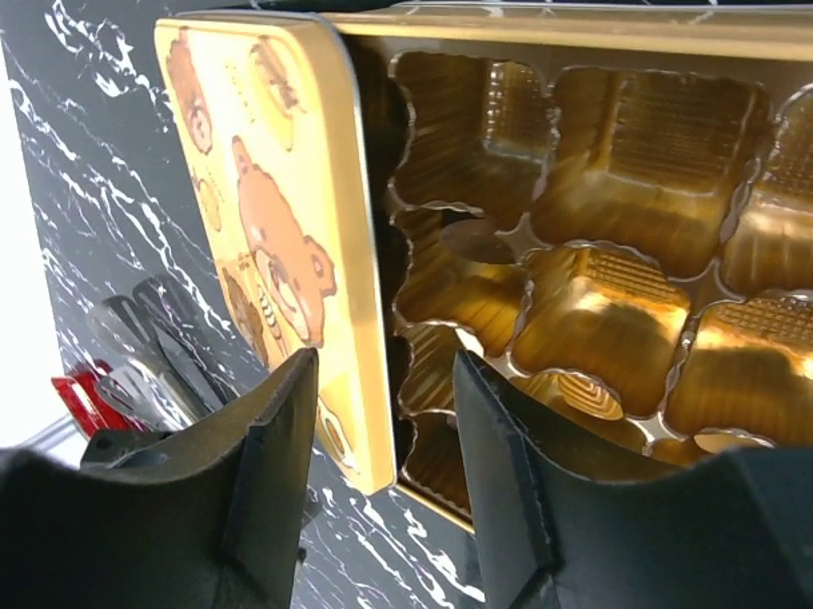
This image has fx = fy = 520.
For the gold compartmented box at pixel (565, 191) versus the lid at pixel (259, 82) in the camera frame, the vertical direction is down.
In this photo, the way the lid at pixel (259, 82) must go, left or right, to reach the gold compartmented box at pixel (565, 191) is right.
